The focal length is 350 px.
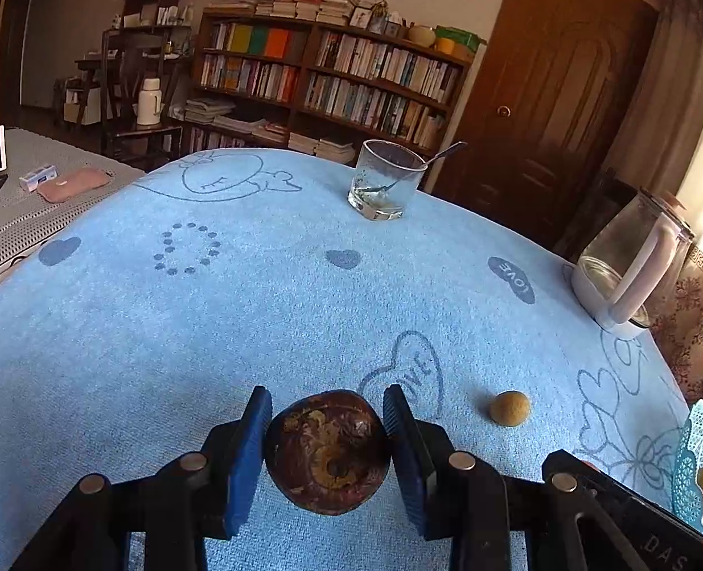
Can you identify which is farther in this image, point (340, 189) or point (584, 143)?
point (584, 143)

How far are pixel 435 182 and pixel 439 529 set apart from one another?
6.686ft

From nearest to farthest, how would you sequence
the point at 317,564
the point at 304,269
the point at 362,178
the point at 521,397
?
the point at 317,564, the point at 521,397, the point at 304,269, the point at 362,178

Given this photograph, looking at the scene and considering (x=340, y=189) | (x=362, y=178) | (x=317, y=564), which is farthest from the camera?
(x=340, y=189)

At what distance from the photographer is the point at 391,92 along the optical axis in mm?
1627

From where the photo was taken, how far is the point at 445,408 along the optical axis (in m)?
0.214

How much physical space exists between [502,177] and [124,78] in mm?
2242

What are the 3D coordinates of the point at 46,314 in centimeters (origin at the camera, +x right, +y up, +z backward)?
(-18.9, -1.5, -15.6)

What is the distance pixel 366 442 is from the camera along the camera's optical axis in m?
0.103

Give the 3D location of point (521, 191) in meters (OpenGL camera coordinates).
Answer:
(0.983, 0.549, -1.801)

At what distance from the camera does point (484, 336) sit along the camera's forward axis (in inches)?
10.98

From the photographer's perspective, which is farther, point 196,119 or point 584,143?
point 196,119

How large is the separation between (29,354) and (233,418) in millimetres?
130

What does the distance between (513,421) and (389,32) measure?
1.874 meters

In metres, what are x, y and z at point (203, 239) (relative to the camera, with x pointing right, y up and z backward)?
(-0.117, 0.038, -0.260)

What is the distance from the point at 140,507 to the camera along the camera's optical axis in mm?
59

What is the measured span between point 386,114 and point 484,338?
1708 mm

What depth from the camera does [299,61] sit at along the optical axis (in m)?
1.657

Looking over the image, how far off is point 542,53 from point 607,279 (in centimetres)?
170.5

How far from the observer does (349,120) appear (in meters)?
1.762

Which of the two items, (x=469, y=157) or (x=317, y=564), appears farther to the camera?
(x=469, y=157)

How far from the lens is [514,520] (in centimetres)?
6.2

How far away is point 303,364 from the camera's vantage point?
206 millimetres
